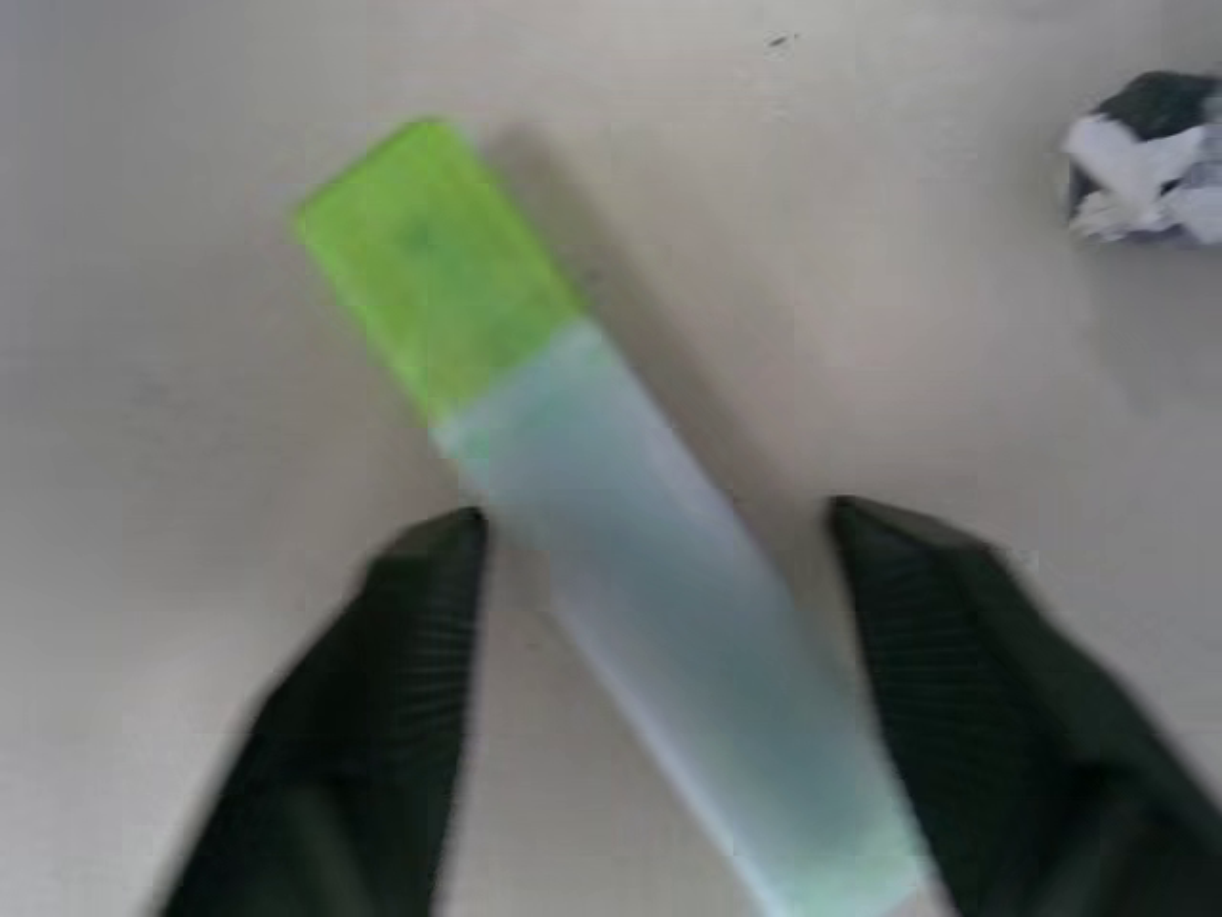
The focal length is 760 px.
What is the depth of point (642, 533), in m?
0.09
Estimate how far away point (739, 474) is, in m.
0.10
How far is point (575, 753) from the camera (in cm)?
9.4
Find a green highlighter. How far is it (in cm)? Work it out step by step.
Location: (684, 621)
Endpoints: (554, 584), (705, 478)
Apparent span = sqrt((705 - 554)^2 + (584 - 478)^2) = 184 px
True span: about 2.3 cm
Depth = focal length * true span / apparent span = 760 * 2.3 / 184 = 9.5 cm
